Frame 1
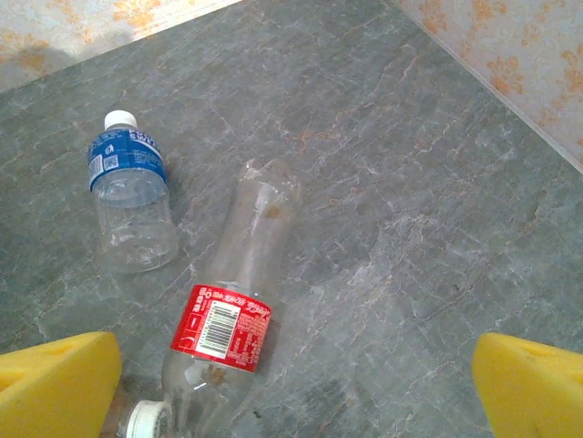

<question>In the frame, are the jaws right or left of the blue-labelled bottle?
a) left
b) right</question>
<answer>b)</answer>
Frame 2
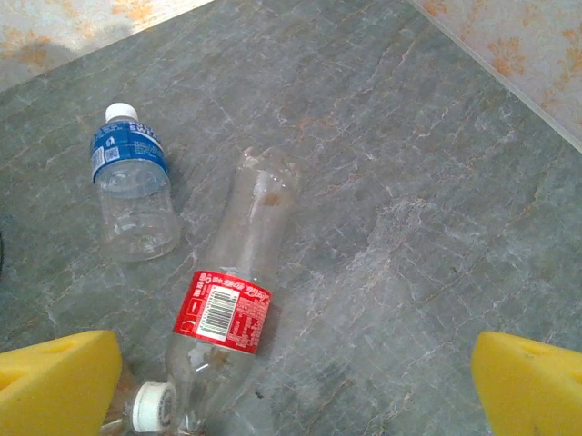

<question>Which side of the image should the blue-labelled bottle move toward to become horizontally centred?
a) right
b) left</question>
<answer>a)</answer>
